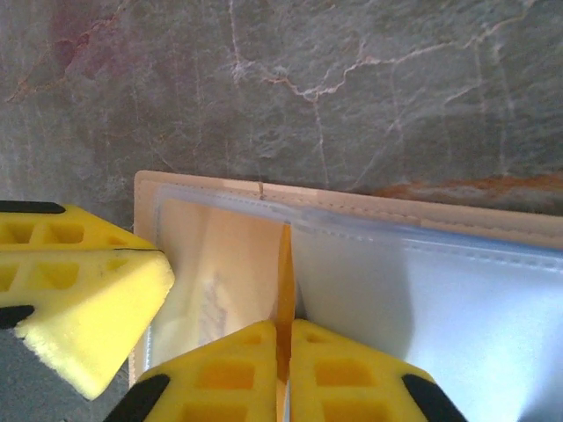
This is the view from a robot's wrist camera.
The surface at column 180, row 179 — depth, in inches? 4.6
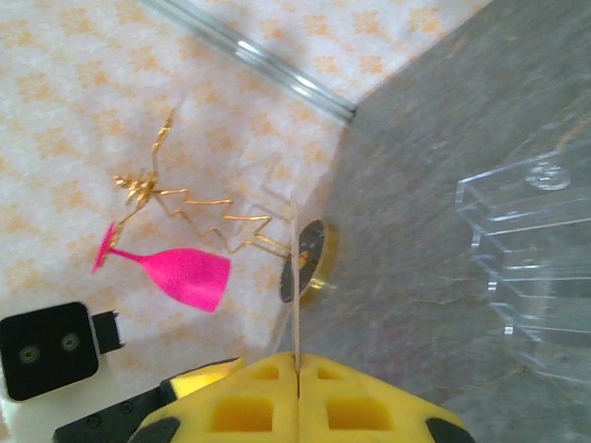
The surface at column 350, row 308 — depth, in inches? 20.4
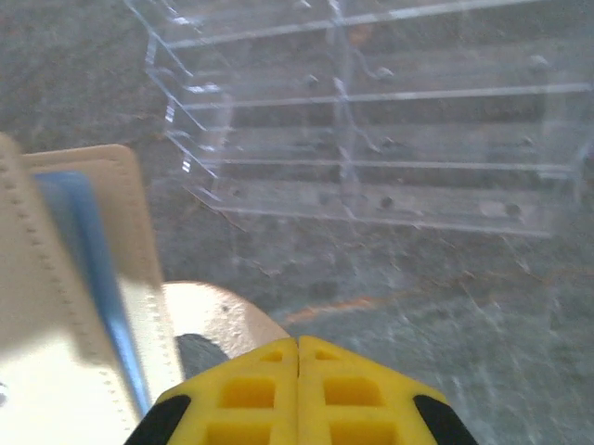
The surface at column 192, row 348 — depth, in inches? 9.0
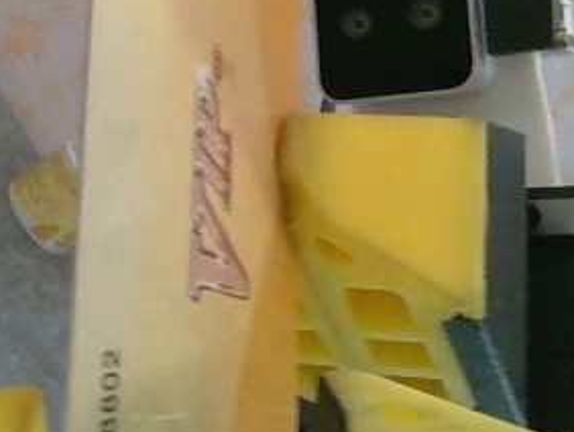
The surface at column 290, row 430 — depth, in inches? 4.8
